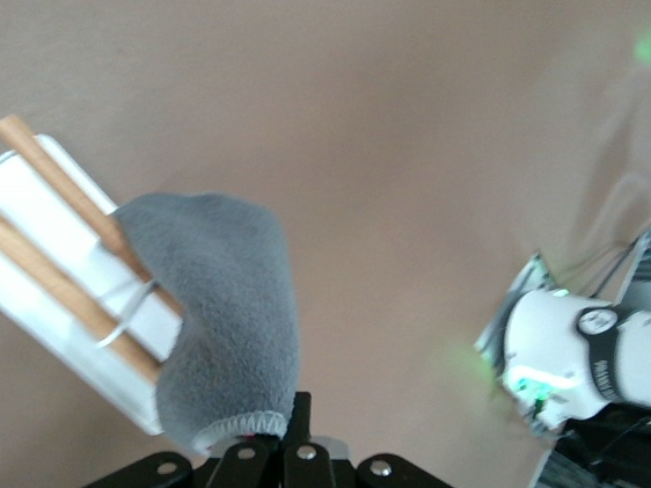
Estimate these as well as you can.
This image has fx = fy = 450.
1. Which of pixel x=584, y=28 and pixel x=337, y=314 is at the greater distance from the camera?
pixel x=584, y=28
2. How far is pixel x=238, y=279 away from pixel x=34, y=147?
0.163 metres
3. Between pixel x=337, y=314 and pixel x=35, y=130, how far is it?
0.321 metres
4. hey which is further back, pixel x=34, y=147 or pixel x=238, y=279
pixel x=34, y=147
